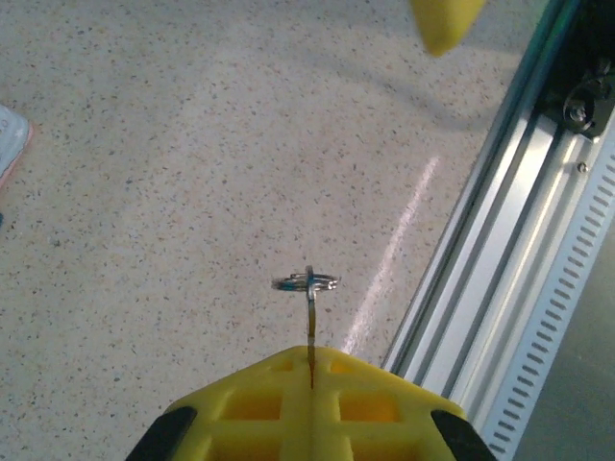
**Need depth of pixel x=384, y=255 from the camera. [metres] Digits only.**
0.324

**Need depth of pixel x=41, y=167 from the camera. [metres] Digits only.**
0.286

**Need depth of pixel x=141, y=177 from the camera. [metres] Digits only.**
0.297

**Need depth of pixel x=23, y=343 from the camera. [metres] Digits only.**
0.282

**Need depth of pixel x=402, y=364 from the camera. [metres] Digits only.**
0.323

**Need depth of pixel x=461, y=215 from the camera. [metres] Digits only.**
0.334

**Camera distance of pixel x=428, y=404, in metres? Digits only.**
0.064

